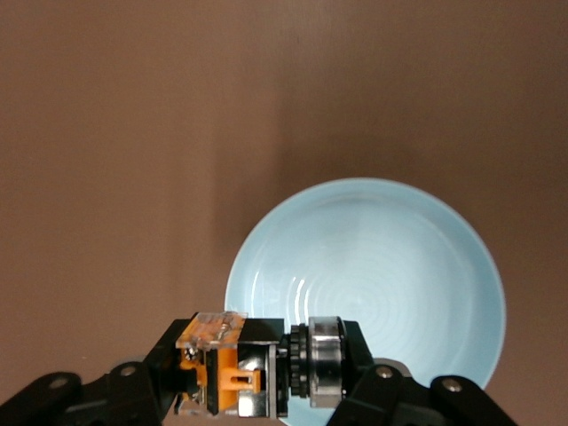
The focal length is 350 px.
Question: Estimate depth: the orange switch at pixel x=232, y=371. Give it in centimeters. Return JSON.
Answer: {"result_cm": 12.0}

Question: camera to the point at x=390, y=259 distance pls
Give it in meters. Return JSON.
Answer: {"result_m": 0.239}

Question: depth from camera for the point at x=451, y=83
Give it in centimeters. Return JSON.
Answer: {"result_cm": 23.6}

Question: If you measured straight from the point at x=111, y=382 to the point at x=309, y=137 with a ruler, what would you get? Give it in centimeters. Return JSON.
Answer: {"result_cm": 19.2}

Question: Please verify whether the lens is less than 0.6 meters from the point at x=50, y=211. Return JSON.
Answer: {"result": true}

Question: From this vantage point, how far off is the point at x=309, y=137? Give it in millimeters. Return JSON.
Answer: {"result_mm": 247}

